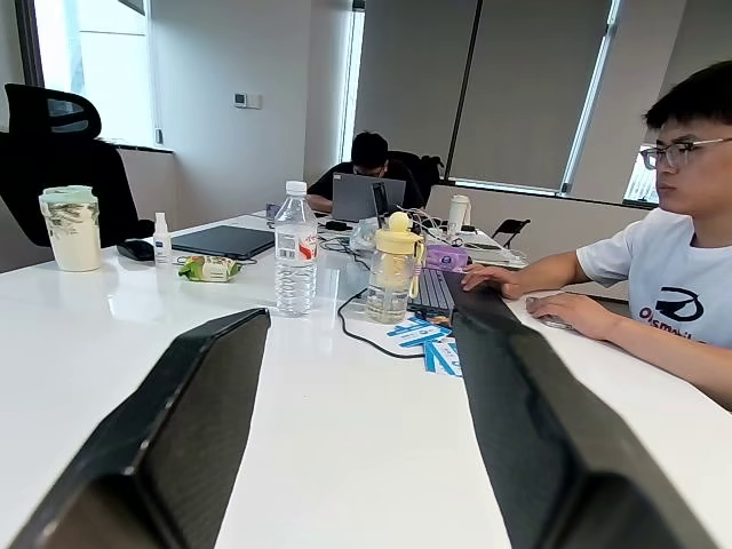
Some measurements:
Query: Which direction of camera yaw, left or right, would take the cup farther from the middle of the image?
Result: Right
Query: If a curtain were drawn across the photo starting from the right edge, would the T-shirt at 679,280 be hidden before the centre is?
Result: Yes
